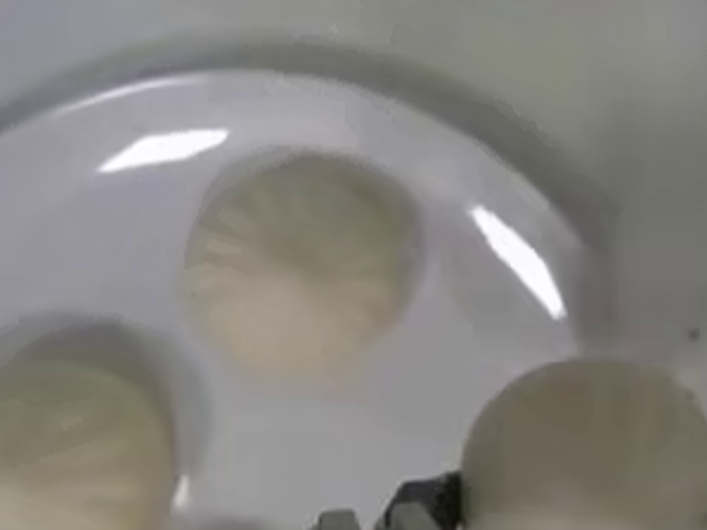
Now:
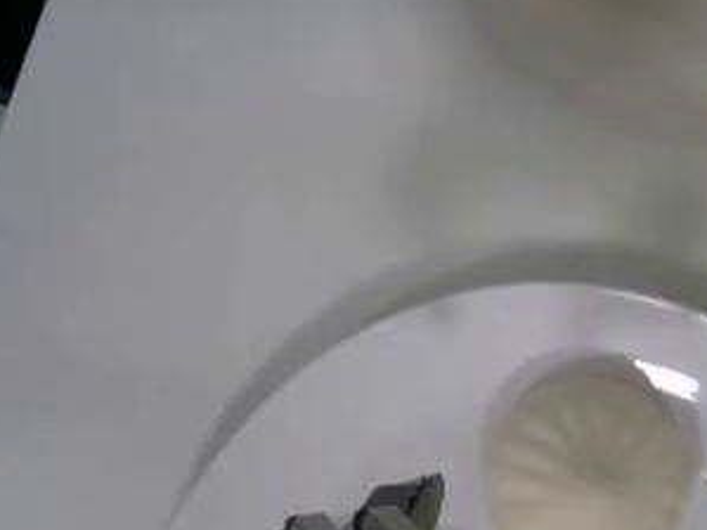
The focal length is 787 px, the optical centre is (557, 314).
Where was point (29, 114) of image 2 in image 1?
out of view
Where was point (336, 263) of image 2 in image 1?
[33, 41]
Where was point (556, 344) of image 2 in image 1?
[274, 136]
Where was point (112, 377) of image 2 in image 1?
out of view
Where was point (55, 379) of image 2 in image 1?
out of view
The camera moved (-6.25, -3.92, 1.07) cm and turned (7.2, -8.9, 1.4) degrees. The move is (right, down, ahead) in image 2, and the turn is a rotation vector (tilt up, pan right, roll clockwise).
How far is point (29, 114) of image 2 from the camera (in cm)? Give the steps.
In image 1: out of view, so can't triangulate
Estimated depth: about 32.9 cm
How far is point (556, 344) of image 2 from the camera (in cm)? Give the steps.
In image 1: (274, 136)
Lens distortion: small
With the camera's turn undone = (274, 136) rotated by (-7.2, 8.9, -1.4) degrees = (407, 248)
Parallax in x = 407 - 556 = -149 px
Pixels from centre = 407 - 557 = -150 px
Depth = (focal length * move right - pixels from centre * move ahead) / parallax = (787 * (-6.25) - (-150) * 1.07) / (-149) = (-4918.75 - (-160.5)) / (-149) = -4758.25 / (-149) = 31.9 cm
